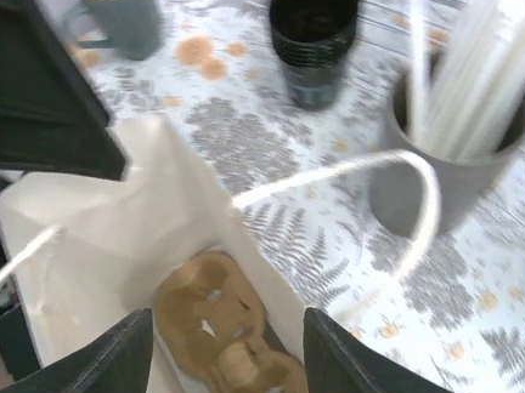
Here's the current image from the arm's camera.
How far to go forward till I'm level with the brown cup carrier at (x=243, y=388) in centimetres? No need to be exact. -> About 10 centimetres.
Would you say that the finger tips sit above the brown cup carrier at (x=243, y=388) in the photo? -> Yes.
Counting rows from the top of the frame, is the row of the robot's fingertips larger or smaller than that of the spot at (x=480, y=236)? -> Larger.
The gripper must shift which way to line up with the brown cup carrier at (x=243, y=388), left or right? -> Right.
